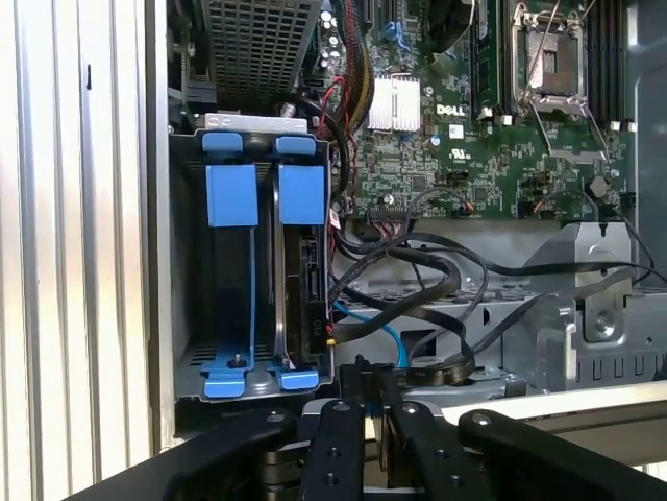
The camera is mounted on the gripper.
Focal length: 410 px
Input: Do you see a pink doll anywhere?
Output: no
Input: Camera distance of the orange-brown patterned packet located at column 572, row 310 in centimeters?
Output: not visible
